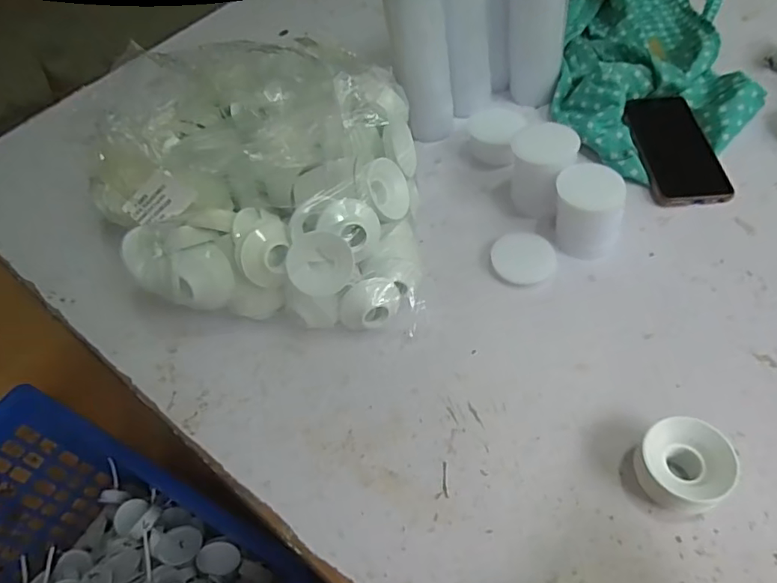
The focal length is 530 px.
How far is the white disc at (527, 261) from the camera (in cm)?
51.5
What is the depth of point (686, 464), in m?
0.35
